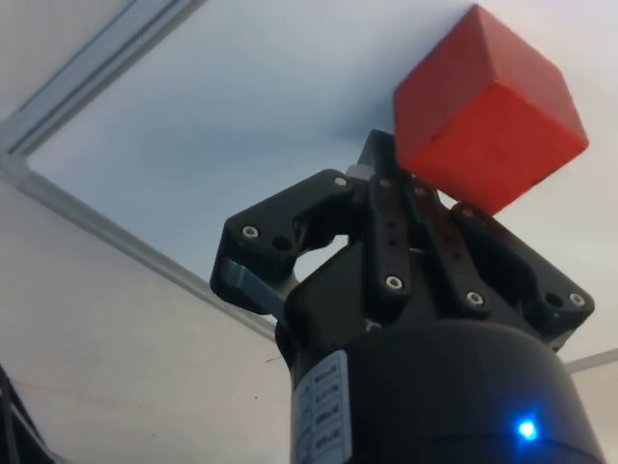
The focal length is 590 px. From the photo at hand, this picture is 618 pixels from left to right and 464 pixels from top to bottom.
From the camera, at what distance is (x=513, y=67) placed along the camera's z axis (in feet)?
0.659

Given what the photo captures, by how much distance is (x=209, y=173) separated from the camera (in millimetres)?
312

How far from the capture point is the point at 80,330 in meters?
0.451

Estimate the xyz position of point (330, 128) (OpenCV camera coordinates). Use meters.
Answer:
(0.010, -0.056, 0.285)

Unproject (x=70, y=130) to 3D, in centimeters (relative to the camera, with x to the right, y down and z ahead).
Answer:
(-11.8, -5.5, 29.1)

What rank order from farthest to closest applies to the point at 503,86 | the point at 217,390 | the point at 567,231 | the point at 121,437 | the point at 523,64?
the point at 121,437 → the point at 217,390 → the point at 567,231 → the point at 523,64 → the point at 503,86

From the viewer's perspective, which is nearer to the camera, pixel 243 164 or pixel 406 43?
pixel 406 43

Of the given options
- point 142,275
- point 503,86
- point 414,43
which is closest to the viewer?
point 503,86

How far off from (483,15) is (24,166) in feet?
0.773

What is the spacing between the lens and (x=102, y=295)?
41.0 cm

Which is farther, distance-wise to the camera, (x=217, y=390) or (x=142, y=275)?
(x=217, y=390)

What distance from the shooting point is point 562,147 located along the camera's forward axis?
196mm

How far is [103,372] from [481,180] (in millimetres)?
406

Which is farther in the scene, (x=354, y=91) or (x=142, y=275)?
(x=142, y=275)

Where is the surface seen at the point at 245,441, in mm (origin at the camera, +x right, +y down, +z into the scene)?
(-69, 212, 630)

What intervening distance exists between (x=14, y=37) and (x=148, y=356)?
294 millimetres

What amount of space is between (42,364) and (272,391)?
19.7cm

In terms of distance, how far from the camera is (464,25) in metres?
0.229

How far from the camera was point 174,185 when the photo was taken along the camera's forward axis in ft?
1.046

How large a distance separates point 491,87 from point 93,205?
236 millimetres

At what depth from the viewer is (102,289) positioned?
1.327 ft

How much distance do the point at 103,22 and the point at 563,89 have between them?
0.186 m

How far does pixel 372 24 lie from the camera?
242mm
